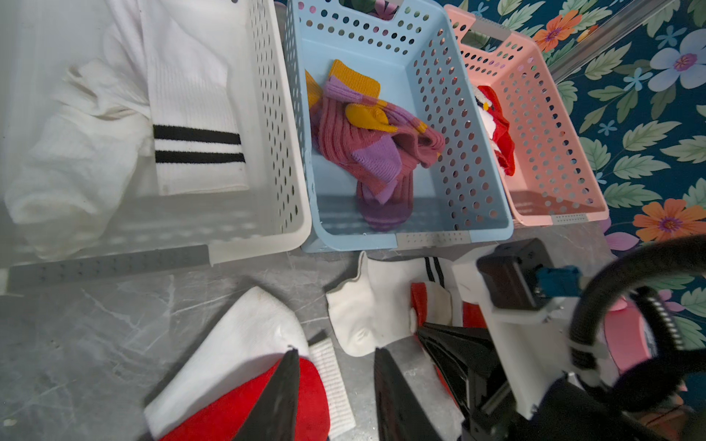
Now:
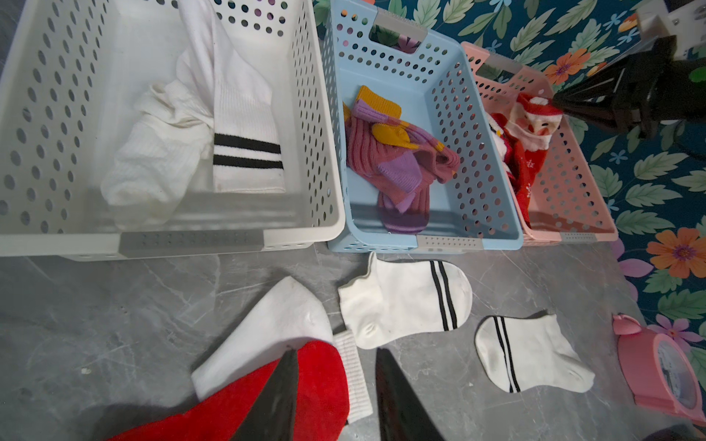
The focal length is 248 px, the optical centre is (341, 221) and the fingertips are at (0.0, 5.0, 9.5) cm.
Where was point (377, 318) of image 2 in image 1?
[369, 322]
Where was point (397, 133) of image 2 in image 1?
[374, 115]
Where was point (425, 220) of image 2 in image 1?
[408, 210]
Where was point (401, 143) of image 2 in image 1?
[378, 125]
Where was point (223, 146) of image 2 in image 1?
[165, 140]
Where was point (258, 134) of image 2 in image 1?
[210, 122]
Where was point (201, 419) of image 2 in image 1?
out of view
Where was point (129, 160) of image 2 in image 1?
[41, 165]
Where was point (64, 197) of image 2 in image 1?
out of view
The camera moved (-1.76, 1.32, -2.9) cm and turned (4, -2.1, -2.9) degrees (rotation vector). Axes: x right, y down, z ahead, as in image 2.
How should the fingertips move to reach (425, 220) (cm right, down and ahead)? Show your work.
In image 1: (408, 210)
Lens distortion: small
With the camera's turn undone = (408, 210) rotated by (-4, 2.1, 2.9) degrees = (418, 231)
Shift in y = 231 - 220 = 11 px
Pixels from centre = 231 - 221 = 10 px
Depth = (focal length · move down - pixels from centre · move ahead) / shift = (248 · 1.32 - 10 · (-2.9)) / 11 = (327.36 - (-29)) / 11 = 356.36 / 11 = 32.4 cm
Right of the camera = (x - centre x) · depth / focal length = (425 - 341) · 32.4 / 248 = 11.0 cm
Down from the camera = (y - centre y) · depth / focal length = (220 - 221) · 32.4 / 248 = -0.1 cm
From the fingertips = (right, down, depth) - fingertips = (11.0, -0.1, 32.4) - (0.0, 5.0, 9.5) = (11.0, -5.1, 22.9) cm
Would closing now pinch that exact spot? no
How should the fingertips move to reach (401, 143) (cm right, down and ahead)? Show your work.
In image 1: (378, 125)
Lens distortion: small, but non-square pixels can throw off triangulation
Depth ≈ 26.6 cm
Right of the camera ≈ 6.5 cm
Down from the camera ≈ -7.9 cm
From the fingertips = (right, down, depth) - fingertips = (6.5, -7.9, 26.6) - (0.0, 5.0, 9.5) = (6.5, -12.9, 17.1) cm
Would closing now pinch that exact spot? no
